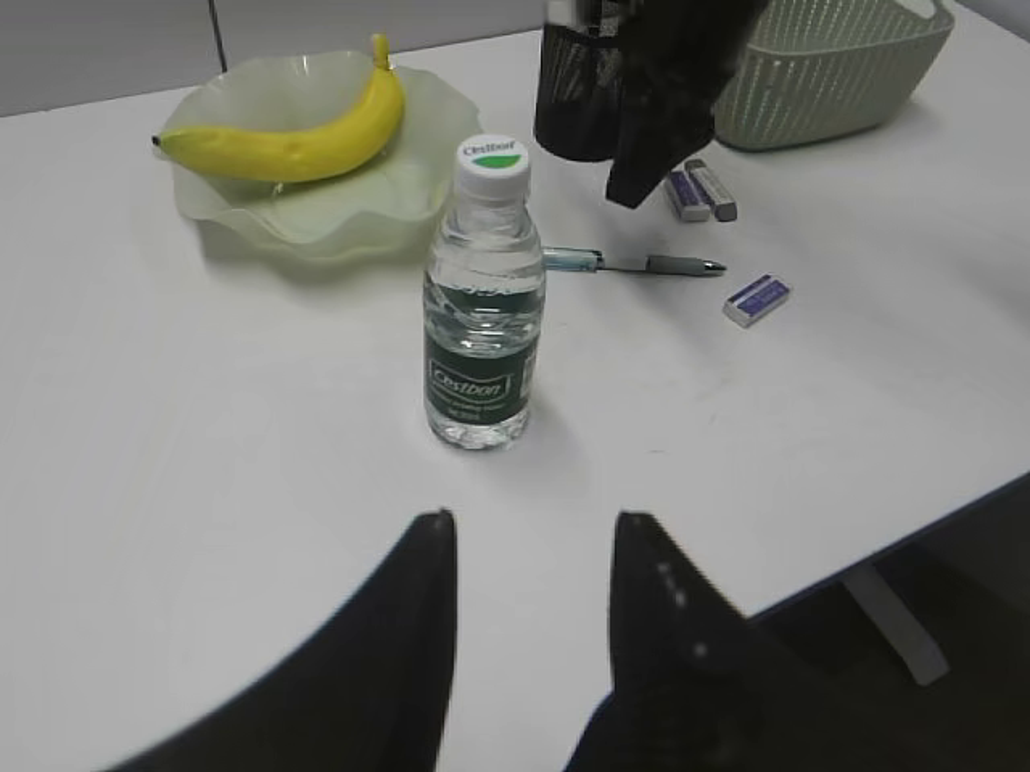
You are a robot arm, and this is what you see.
Is there a bottle in this image?
Yes
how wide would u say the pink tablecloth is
Not in frame
